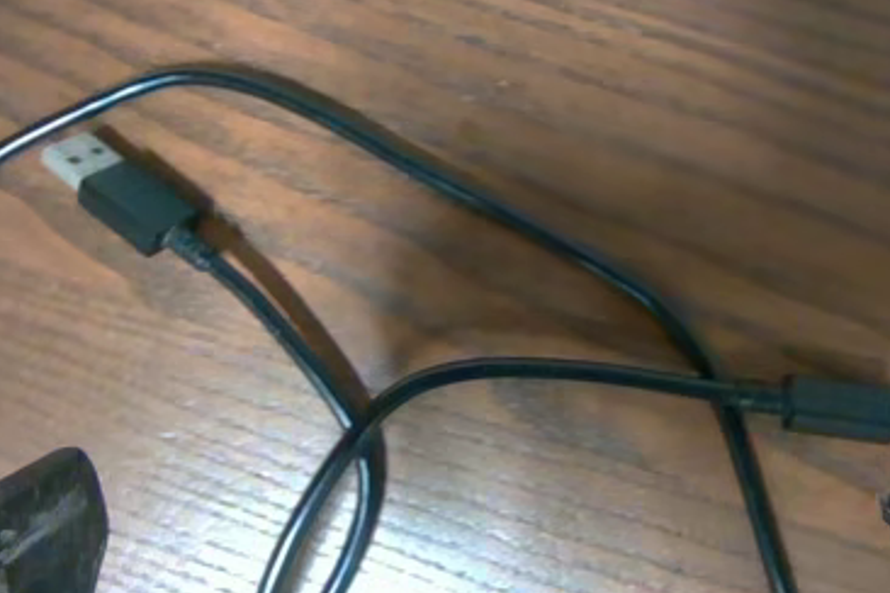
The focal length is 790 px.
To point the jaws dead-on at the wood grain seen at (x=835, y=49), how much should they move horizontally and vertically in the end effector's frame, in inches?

right by 3.0, then up by 1.5

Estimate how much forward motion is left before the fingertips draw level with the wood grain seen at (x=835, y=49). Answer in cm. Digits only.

10.0

